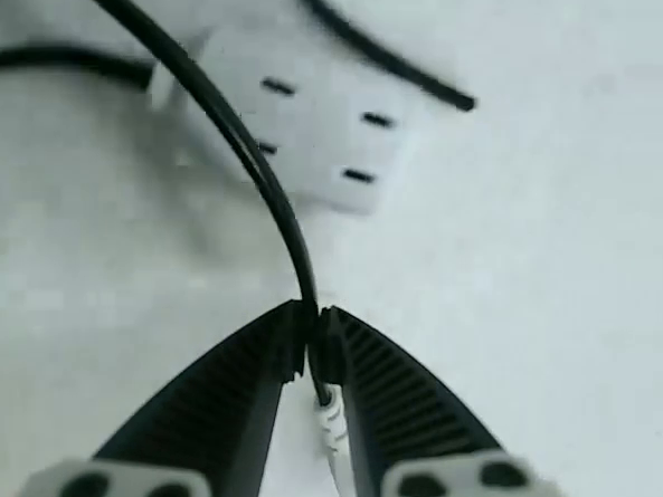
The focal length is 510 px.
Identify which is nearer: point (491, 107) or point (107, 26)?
point (107, 26)

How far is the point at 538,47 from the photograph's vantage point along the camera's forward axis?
0.424 feet

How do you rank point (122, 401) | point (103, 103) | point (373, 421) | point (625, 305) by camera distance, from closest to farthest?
point (373, 421), point (103, 103), point (122, 401), point (625, 305)

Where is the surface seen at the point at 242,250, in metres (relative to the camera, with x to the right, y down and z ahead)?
(-0.023, 0.001, 0.131)

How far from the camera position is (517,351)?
6.19 inches

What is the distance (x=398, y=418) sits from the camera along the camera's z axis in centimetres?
9.2

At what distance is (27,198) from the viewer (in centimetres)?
11.7

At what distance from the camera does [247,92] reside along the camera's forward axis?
101mm

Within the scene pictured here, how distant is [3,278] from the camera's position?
0.122m

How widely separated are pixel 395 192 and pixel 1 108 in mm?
93

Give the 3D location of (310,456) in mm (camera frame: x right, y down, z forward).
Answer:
(-6, 63, 154)

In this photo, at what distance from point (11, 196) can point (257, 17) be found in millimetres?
70

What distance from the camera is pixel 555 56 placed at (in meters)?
0.131

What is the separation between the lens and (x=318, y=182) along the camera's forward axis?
108mm

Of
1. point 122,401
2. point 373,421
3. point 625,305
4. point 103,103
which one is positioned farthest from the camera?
point 625,305

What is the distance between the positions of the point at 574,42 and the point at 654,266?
0.073 meters

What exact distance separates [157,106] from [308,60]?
0.034m

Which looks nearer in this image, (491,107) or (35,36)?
(35,36)

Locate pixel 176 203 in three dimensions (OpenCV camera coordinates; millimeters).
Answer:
(-38, -11, 124)

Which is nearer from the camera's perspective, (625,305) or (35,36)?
(35,36)

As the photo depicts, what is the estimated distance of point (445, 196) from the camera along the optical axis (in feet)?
0.450

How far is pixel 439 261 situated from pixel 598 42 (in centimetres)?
6.9

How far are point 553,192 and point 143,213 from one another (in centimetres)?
11.0
